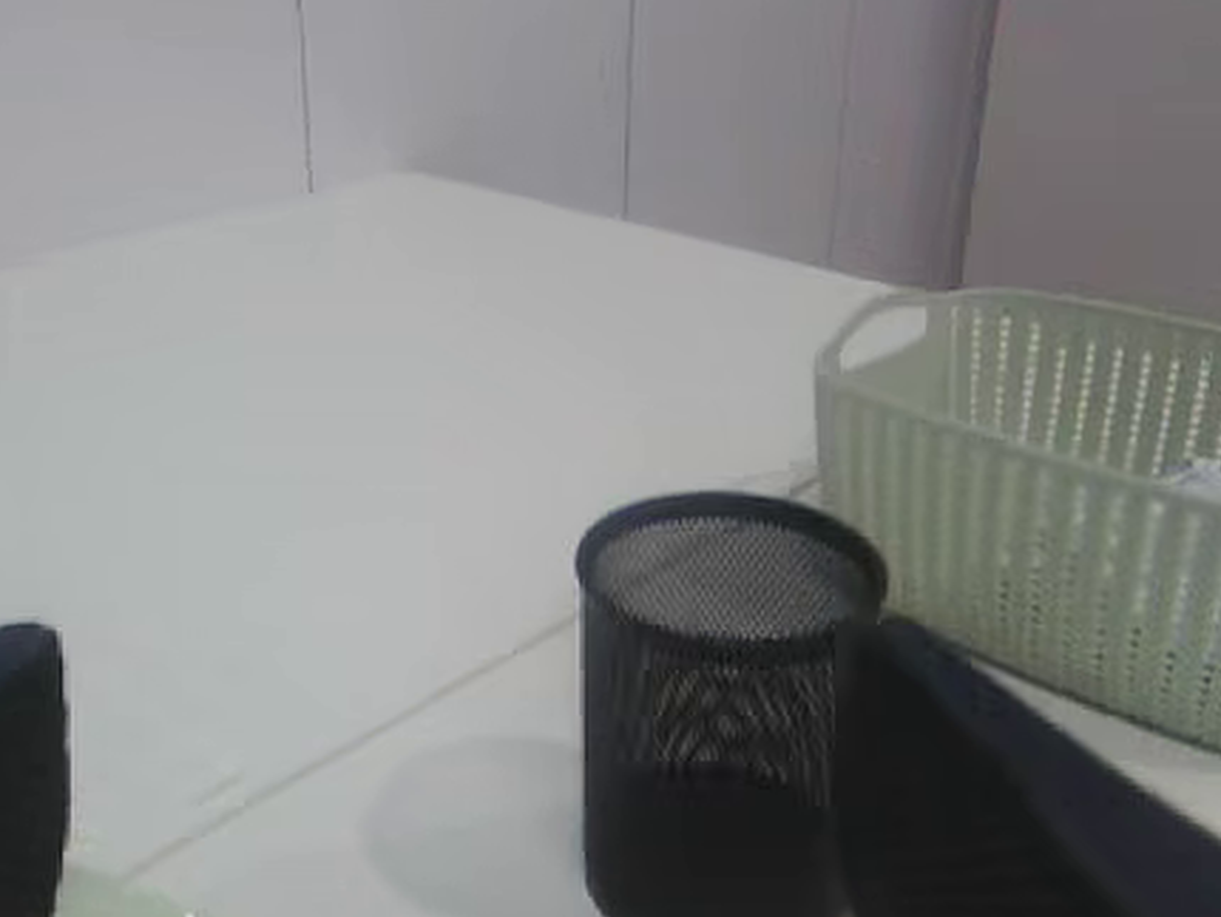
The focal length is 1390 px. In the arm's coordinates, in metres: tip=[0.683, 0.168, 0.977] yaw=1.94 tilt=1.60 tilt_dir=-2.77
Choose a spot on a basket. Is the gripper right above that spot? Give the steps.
Basket: at (1094, 498)
Spot straight below the gripper: below the picture
Offset right in the picture ≈ 0.205 m
Offset up in the picture ≈ 0.305 m
Picture right, in the arm's axes = (cos(yaw), sin(yaw)) = (cos(1.94), sin(1.94)) = (-0.361, 0.933)
Picture up, in the arm's axes = (-sin(yaw), cos(yaw)) = (-0.933, -0.361)
Move = offset right * picture right + offset up * picture up = 0.205 * (-0.361, 0.933) + 0.305 * (-0.933, -0.361) = (-0.359, 0.081) m
Goal = tip + move = (0.683, 0.168) + (-0.359, 0.081) = (0.324, 0.249) m
Distance to move = sqrt((-0.359)^2 + 0.081^2) = 0.368 m
Lined up (within 0.02 m)? 0.368 >= 0.02, so no
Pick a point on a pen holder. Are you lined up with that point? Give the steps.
Pen holder: at (725, 722)
Spot straight below the gripper: below the picture
Offset right in the picture ≈ 0.069 m
Offset up in the picture ≈ 0.201 m
Picture right, in the arm's axes = (cos(yaw), sin(yaw)) = (cos(1.94), sin(1.94)) = (-0.361, 0.933)
Picture up, in the arm's axes = (-sin(yaw), cos(yaw)) = (-0.933, -0.361)
Move = offset right * picture right + offset up * picture up = 0.069 * (-0.361, 0.933) + 0.201 * (-0.933, -0.361) = (-0.212, -0.008) m
Goal = tip + move = (0.683, 0.168) + (-0.212, -0.008) = (0.471, 0.160) m
Distance to move = sqrt((-0.212)^2 + (-0.008)^2) = 0.212 m
Lined up (within 0.02 m)? 0.212 >= 0.02, so no
